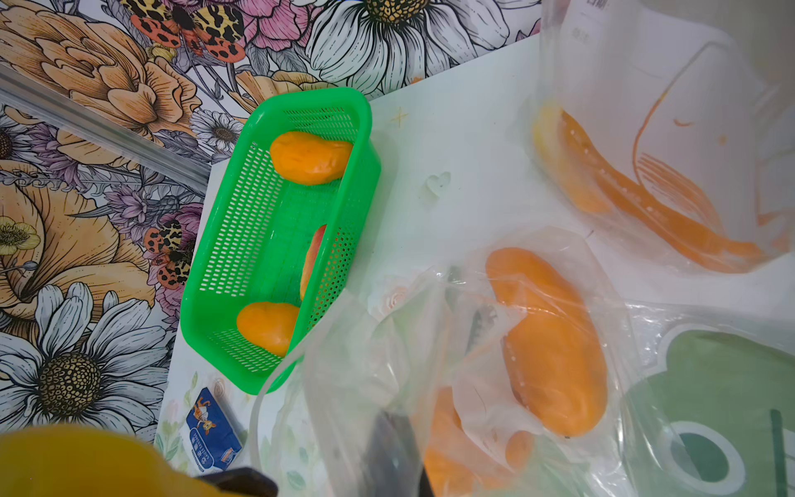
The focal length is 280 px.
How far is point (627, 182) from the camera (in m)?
0.18
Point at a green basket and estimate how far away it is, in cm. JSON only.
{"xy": [205, 259], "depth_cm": 43.7}
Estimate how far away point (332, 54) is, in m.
0.40
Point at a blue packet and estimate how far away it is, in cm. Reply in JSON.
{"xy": [213, 435], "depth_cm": 42.6}
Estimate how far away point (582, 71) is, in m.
0.18
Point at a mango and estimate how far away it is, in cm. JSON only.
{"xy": [267, 326], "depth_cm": 36.3}
